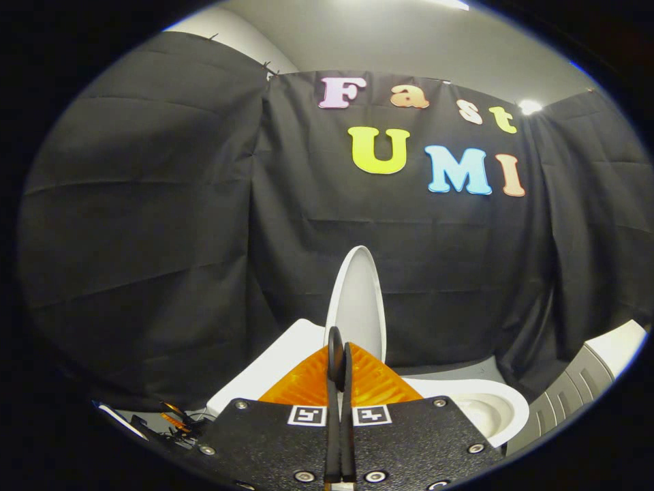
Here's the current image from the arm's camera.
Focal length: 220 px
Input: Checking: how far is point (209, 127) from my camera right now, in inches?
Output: Approximately 30.7 in.
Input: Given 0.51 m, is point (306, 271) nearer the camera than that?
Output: no
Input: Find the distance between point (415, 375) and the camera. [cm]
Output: Estimated at 97.1 cm.
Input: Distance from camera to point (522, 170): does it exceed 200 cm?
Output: no
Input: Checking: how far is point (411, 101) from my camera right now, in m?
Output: The depth is 1.103 m.
